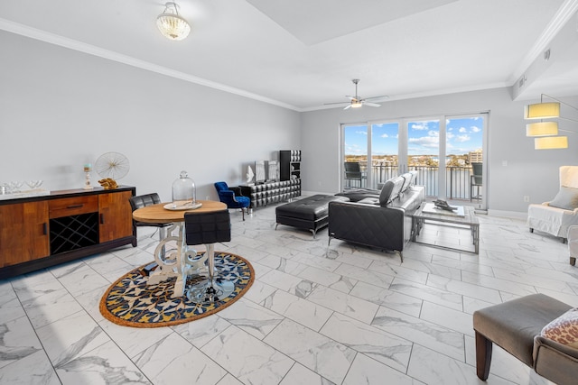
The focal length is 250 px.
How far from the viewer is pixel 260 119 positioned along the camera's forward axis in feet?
22.1

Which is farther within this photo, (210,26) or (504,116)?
(504,116)

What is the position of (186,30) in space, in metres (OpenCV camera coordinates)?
(-1.05, -1.67, 2.62)

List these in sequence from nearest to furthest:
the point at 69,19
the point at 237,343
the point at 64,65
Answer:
1. the point at 237,343
2. the point at 69,19
3. the point at 64,65

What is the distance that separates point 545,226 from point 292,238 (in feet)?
13.0

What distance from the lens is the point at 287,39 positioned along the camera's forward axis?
131 inches

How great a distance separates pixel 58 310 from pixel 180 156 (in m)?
3.17

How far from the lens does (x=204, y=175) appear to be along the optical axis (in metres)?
5.33

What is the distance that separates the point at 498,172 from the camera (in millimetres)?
5492

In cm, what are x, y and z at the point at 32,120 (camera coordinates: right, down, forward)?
(-320, -90, 318)

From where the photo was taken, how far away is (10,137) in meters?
3.03

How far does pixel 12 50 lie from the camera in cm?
301

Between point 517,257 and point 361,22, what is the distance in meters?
3.46

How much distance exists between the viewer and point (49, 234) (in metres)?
2.96

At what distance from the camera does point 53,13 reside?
108 inches

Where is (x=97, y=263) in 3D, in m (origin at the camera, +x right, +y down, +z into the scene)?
(-2.39, 0.89, 3.18)

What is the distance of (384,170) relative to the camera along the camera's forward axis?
7371 millimetres

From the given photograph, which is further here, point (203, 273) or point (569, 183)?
point (569, 183)

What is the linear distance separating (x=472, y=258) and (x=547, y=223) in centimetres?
179

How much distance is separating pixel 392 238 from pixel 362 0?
2.52 metres

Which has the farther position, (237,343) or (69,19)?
(69,19)

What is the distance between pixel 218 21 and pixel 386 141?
17.7ft

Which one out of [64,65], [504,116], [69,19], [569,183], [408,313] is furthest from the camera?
[504,116]
